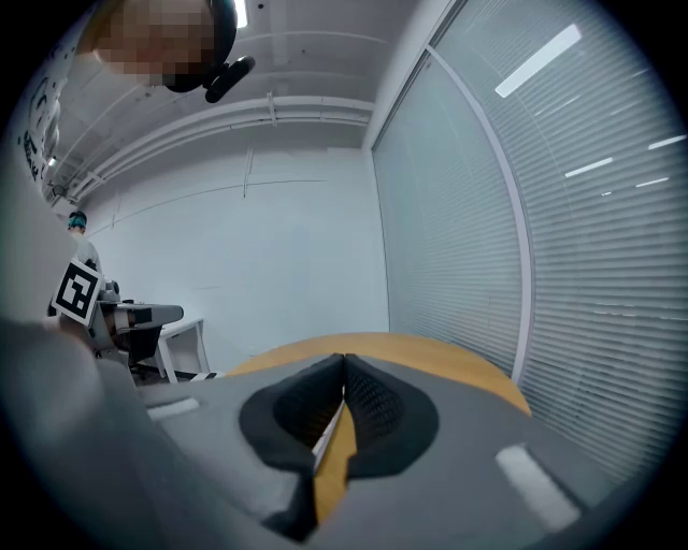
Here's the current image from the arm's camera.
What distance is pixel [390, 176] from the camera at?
118.4 cm or so.

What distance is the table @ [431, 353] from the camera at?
61.1 cm or so.

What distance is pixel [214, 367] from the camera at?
138.1 cm or so.

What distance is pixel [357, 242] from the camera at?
166.6 cm or so.

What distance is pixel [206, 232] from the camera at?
141.1 cm or so.

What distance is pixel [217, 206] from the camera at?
143.6 cm or so.

